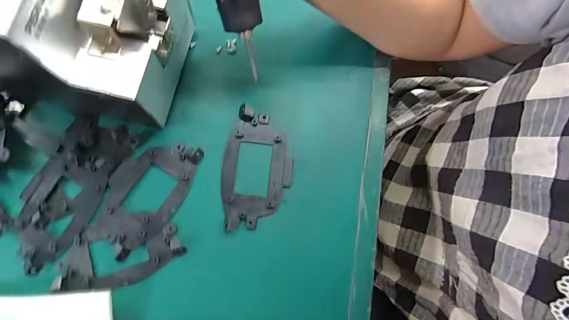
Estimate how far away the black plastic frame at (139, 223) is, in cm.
29.4
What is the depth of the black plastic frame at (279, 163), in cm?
30.1
